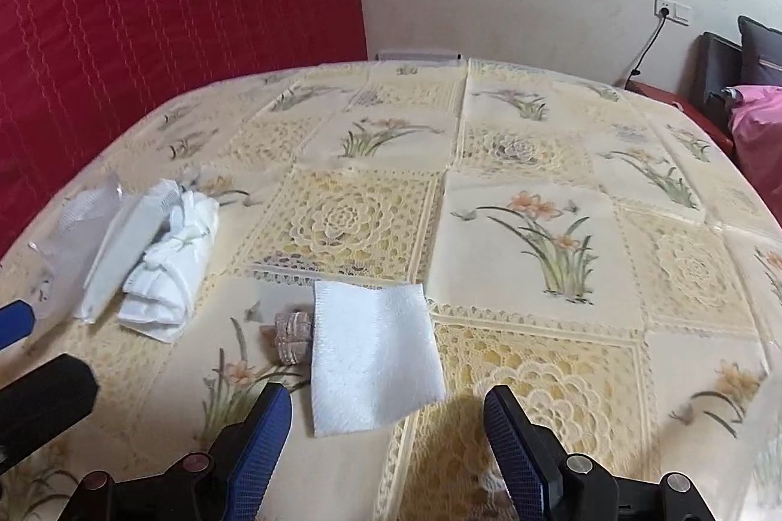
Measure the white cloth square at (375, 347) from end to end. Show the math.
True size ≈ 5.3 cm
Edges: (373, 289), (380, 426)
Apparent size = √((380 - 373)² + (426 - 289)²) = 137 px
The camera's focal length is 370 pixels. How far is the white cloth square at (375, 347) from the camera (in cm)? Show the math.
Distance = focal length × true size / apparent size = 370 × 5.3 / 137 = 14.3 cm
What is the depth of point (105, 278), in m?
0.144
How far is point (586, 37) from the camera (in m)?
1.087
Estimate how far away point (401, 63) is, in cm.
39.2
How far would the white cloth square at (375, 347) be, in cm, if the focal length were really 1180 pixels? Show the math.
Distance = focal length × true size / apparent size = 1180 × 5.3 / 137 = 45.6 cm
